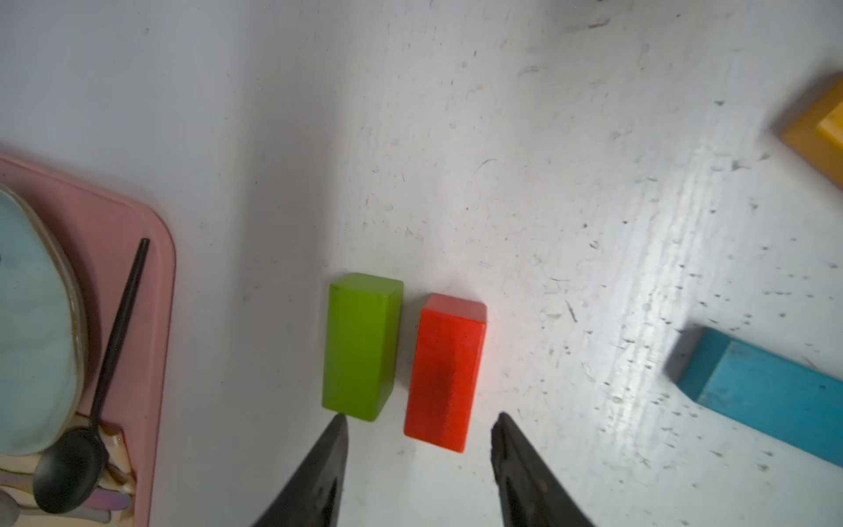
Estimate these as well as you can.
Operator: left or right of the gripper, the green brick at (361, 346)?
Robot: Left, judging by the image.
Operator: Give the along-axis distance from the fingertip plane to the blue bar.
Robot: It's 1.9 cm.
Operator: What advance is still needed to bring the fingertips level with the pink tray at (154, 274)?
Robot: Looks like 11.2 cm.
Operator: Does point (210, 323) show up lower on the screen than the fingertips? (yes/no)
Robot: No.
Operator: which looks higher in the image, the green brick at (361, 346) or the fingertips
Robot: In the image, the green brick at (361, 346) appears higher than the fingertips.
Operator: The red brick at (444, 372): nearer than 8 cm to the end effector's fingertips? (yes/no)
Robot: Yes.
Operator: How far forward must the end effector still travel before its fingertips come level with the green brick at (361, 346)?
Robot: About 4.5 cm.
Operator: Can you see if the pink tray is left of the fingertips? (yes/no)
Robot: Yes.
